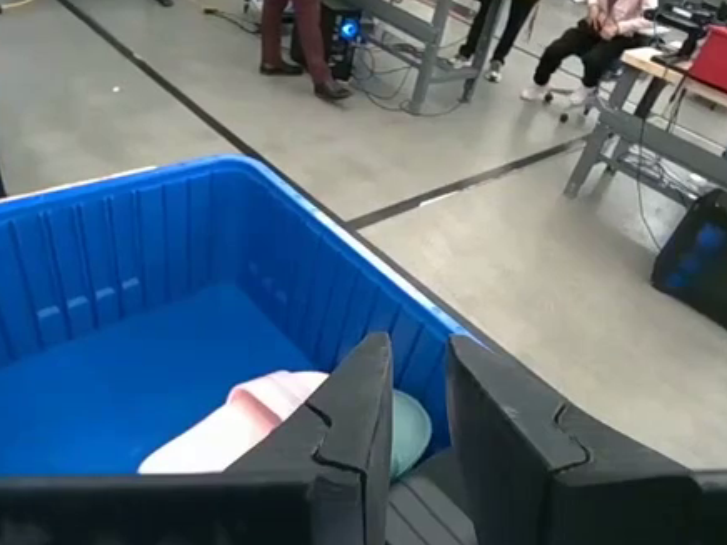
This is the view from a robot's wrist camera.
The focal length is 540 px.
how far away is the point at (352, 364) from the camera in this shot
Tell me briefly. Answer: 0.09 m, roughly.
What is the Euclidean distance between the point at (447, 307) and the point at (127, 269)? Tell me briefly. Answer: Straight line: 1.65 m.
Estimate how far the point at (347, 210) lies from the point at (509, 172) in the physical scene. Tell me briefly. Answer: 1.17 m
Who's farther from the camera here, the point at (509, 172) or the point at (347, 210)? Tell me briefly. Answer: The farther one is the point at (509, 172).
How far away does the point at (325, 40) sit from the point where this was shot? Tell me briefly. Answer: The point at (325, 40) sits about 3.43 m away.
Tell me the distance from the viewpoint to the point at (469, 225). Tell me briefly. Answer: 2.68 m, roughly.
